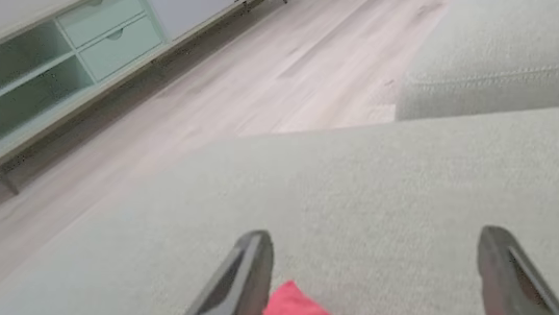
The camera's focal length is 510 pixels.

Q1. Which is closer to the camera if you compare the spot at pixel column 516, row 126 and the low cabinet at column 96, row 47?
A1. The spot at pixel column 516, row 126, it seems.

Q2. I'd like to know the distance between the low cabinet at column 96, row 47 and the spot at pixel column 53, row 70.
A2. 24.1 centimeters

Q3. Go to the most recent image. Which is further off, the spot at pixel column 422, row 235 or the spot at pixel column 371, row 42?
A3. the spot at pixel column 371, row 42

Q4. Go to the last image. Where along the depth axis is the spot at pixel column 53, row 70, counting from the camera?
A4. About 245.7 centimeters.

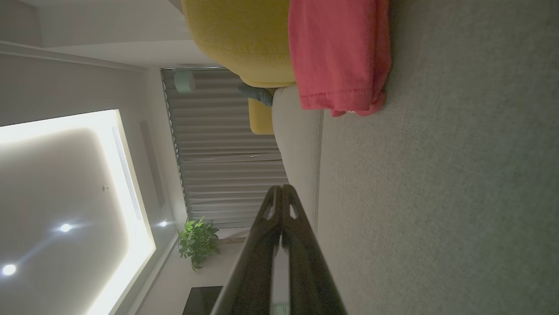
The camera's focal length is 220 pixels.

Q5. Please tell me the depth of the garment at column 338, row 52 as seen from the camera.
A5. The garment at column 338, row 52 sits about 18.6 centimeters away.

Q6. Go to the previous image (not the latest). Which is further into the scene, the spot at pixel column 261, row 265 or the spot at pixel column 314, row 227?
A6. That would be the spot at pixel column 314, row 227.

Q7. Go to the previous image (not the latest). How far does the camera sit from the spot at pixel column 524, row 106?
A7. 53.5 centimeters, roughly.

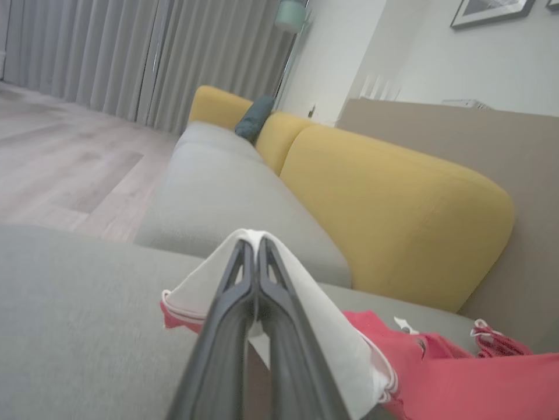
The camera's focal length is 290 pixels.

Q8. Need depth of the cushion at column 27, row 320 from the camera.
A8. Looks like 25.0 centimeters.

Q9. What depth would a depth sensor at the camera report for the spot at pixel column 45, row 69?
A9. I'd estimate 300.8 centimeters.

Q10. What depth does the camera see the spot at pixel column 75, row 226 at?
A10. The camera is 104.8 centimeters from the spot at pixel column 75, row 226.

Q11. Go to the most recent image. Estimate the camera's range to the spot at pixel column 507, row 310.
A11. Looks like 75.8 centimeters.

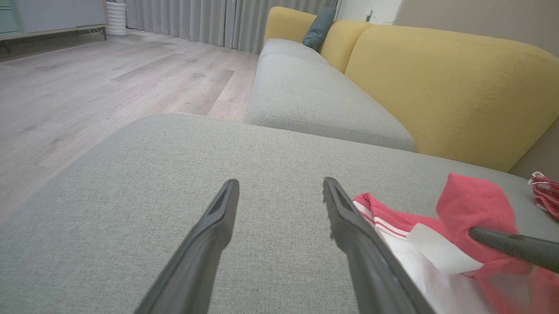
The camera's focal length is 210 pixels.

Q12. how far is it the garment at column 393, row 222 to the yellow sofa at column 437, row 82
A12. roughly 71.4 centimeters

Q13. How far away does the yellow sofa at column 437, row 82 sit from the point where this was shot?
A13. Around 71.6 centimeters.

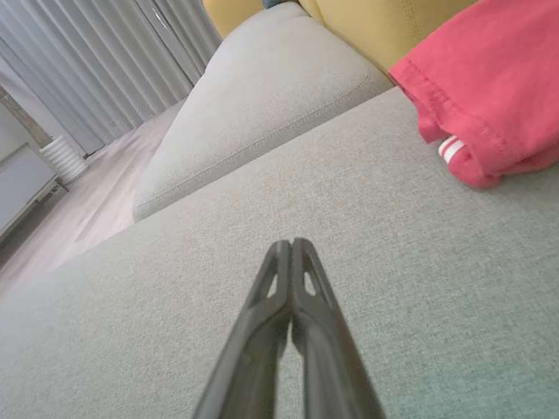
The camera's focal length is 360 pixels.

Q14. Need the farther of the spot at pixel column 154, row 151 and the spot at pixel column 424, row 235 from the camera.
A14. The spot at pixel column 154, row 151 sits farther back.

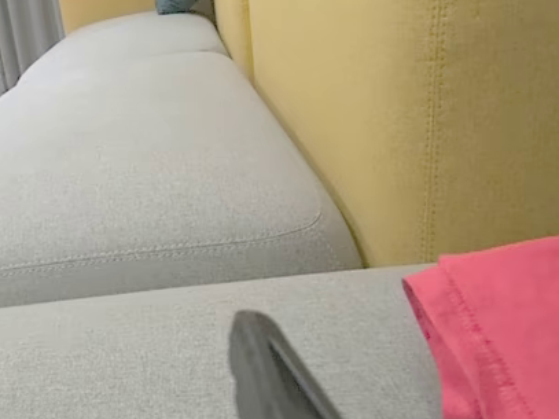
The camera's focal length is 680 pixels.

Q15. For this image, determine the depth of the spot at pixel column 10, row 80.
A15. Roughly 369.5 centimeters.

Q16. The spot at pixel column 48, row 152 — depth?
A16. The spot at pixel column 48, row 152 sits about 85.8 centimeters away.

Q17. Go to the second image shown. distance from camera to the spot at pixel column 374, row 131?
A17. About 20.7 centimeters from the camera.

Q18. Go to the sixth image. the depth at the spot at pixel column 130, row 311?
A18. I'd estimate 43.5 centimeters.

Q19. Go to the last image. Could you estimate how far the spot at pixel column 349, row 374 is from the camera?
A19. Roughly 34.8 centimeters from the viewpoint.

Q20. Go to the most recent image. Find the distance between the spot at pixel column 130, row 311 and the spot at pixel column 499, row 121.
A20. Around 31.5 centimeters, point to point.

